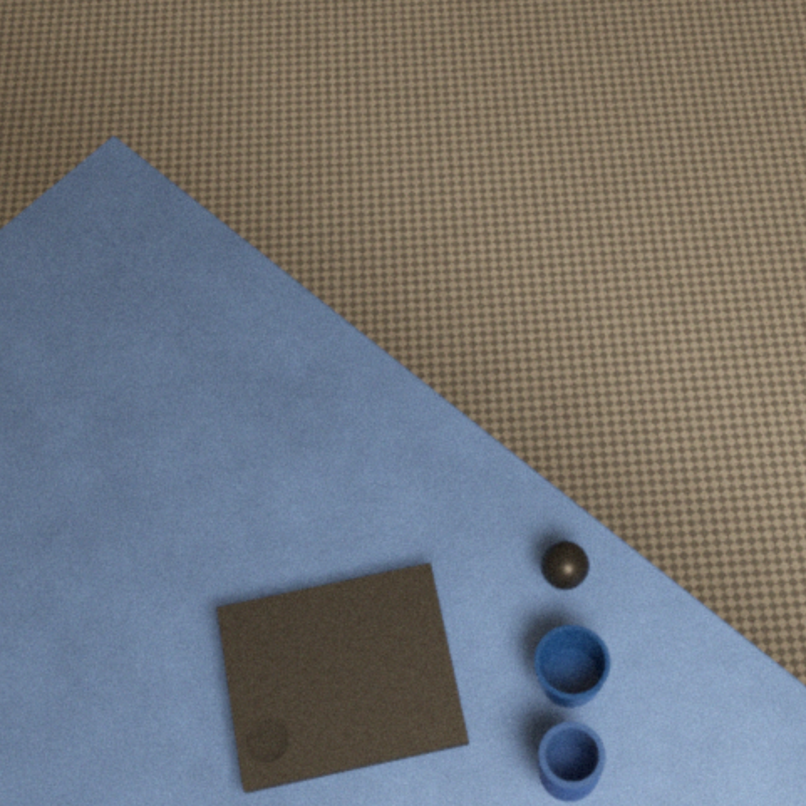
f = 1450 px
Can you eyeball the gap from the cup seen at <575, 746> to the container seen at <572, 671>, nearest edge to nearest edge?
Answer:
About 2cm.
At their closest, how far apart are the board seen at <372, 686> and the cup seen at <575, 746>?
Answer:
About 6cm.
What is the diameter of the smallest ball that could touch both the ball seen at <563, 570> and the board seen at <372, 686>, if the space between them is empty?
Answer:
About 8cm.
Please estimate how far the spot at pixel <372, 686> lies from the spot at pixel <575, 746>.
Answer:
About 16cm.
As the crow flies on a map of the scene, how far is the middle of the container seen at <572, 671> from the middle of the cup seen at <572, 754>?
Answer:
About 7cm.
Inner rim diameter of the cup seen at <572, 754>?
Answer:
About 4cm.
